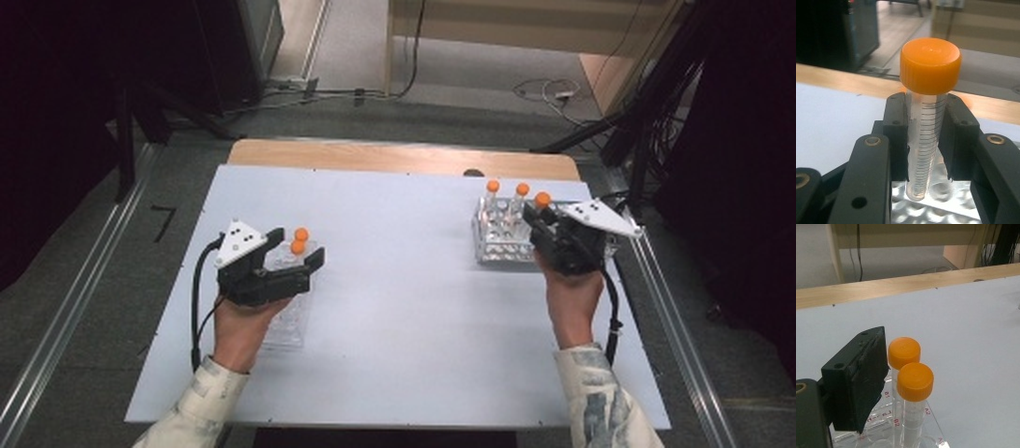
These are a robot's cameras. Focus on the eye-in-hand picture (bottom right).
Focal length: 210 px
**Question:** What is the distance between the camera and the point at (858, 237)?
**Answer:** Close to 1380 mm.

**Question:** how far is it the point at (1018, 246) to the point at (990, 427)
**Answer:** About 1559 mm apart.

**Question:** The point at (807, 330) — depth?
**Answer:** Roughly 325 mm from the viewpoint.

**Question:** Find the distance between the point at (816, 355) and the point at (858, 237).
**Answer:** approx 1280 mm

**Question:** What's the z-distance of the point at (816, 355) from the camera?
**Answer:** 290 mm, roughly.

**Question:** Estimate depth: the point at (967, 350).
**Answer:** I'd estimate 304 mm.

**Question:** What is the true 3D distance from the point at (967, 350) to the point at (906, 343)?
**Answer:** I'd say 189 mm.

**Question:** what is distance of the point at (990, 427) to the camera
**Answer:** Its depth is about 219 mm.

